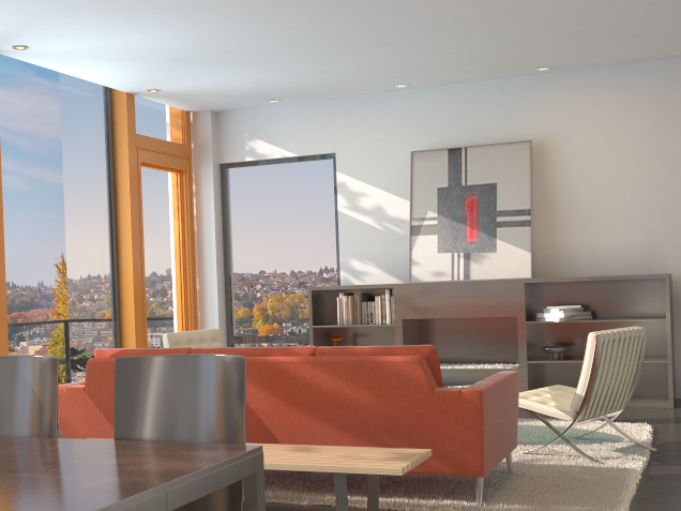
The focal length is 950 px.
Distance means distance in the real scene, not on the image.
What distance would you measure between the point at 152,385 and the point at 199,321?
24.9 feet

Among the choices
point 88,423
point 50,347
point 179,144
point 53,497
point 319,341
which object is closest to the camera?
point 53,497

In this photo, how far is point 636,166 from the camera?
9.05m

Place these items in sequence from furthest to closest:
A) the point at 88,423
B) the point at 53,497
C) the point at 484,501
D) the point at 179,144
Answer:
the point at 179,144
the point at 88,423
the point at 484,501
the point at 53,497

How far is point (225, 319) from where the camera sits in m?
10.6

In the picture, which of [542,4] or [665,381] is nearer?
[542,4]

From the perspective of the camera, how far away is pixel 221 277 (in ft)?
34.6

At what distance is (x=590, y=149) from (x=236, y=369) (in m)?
6.95

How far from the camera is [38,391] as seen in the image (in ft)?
10.7

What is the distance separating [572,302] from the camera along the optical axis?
9.08 m

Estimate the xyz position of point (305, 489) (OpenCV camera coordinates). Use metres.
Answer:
(-0.19, 1.31, 5.26)

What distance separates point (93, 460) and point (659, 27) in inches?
259

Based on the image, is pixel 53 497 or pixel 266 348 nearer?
pixel 53 497

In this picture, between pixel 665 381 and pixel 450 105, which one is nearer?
pixel 665 381

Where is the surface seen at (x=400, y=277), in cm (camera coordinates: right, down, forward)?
(62, 23, 985)

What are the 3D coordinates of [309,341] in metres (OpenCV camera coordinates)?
(-0.31, 0.86, 9.46)

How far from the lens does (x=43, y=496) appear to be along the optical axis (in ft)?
7.08

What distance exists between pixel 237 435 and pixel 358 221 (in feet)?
23.6

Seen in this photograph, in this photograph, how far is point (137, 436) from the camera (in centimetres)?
304

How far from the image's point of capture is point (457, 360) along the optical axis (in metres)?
8.94

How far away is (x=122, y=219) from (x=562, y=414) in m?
5.15

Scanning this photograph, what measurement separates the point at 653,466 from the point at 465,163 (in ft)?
14.2

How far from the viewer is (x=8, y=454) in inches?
108
